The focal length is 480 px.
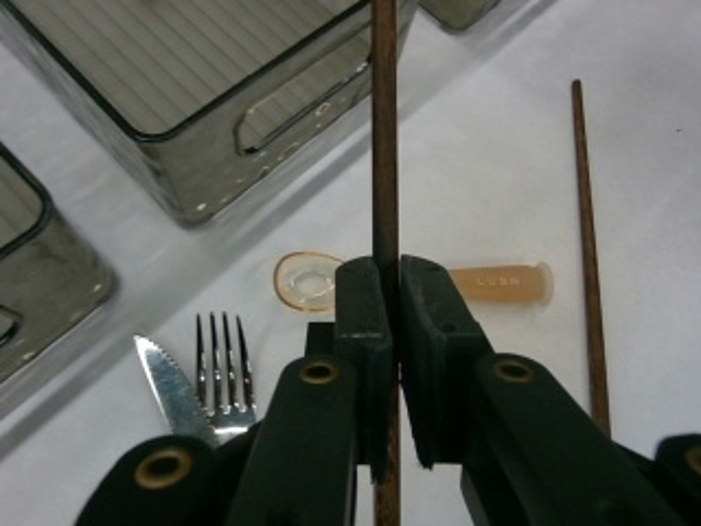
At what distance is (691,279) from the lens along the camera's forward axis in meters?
0.250

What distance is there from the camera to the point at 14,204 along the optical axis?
214 millimetres

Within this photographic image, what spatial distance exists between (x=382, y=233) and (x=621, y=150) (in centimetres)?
24.5

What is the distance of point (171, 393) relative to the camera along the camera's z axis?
19.2 centimetres

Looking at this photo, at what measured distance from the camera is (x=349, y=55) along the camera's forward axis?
26.9 centimetres

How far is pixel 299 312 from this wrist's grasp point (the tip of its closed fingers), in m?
0.111

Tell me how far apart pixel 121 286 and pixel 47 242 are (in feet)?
0.217

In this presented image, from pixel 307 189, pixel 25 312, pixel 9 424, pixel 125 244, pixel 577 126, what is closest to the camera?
pixel 25 312

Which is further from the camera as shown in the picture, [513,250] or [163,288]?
[513,250]

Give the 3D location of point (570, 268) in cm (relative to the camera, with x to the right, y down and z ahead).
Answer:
(11.3, 0.3, 24.3)

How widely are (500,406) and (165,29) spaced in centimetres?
27.4

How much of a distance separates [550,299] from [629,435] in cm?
7.0

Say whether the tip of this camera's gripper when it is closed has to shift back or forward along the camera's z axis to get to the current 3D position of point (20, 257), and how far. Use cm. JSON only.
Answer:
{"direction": "forward", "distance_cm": 2.9}

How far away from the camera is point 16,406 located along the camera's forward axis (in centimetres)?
18.9

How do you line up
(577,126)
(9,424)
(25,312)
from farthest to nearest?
(577,126)
(9,424)
(25,312)

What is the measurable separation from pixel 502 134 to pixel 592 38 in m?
0.105

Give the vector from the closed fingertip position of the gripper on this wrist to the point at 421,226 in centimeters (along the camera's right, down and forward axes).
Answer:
(2.6, -2.5, 12.7)

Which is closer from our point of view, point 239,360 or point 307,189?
point 239,360

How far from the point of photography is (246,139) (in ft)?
0.646

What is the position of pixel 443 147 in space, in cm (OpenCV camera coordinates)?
(5.0, -6.2, 25.7)

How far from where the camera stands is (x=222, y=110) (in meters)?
0.164

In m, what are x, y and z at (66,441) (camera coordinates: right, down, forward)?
(-0.114, 0.072, 0.187)

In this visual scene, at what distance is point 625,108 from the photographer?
0.284 metres

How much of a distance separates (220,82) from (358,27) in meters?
0.092

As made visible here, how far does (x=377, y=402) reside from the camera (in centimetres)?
7.3

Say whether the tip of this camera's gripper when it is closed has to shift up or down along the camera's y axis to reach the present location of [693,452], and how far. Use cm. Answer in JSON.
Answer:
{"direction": "down", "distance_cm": 1.6}

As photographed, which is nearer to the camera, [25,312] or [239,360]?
[25,312]
